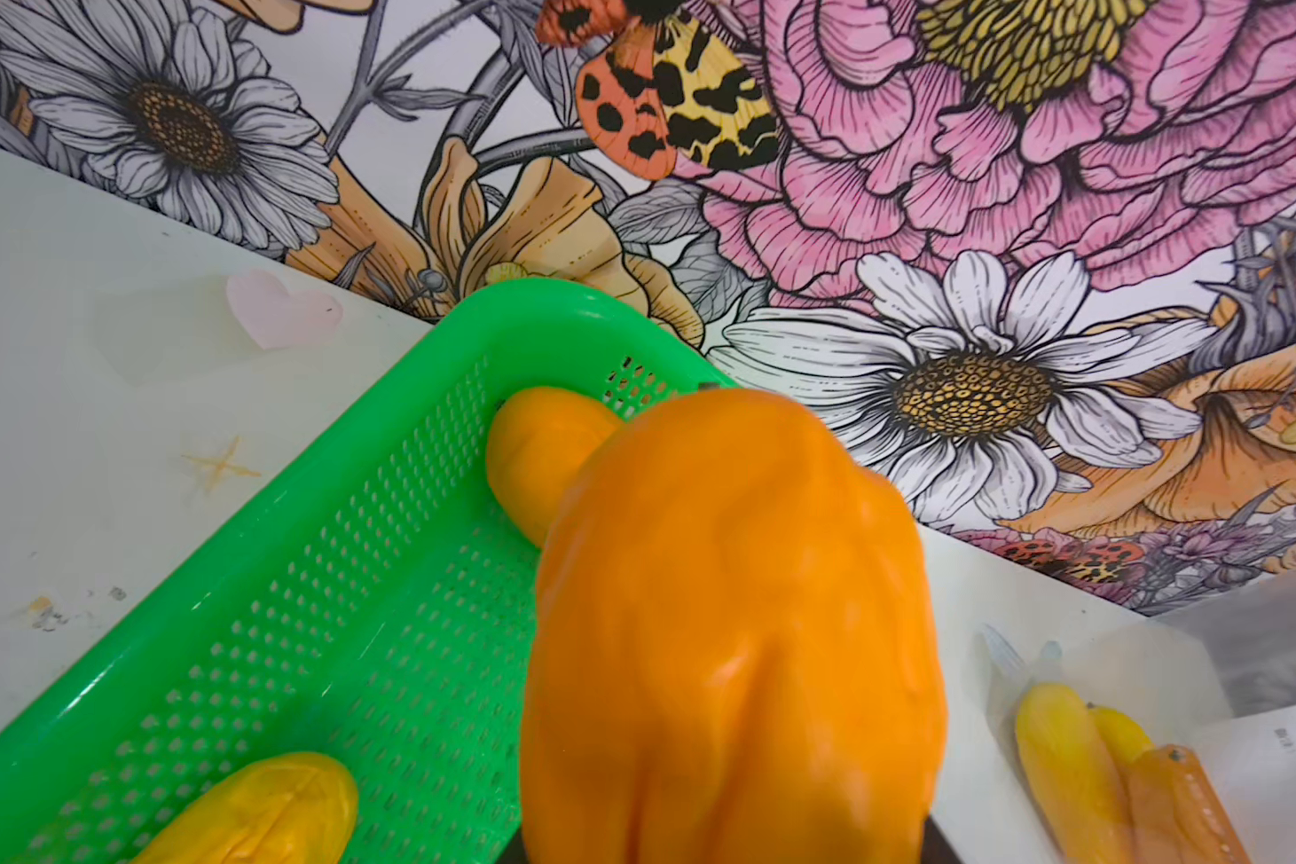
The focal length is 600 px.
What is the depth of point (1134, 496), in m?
0.50
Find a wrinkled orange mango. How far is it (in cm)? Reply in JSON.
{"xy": [725, 713], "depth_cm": 6.7}
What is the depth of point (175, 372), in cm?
27.8
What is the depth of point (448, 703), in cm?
26.7
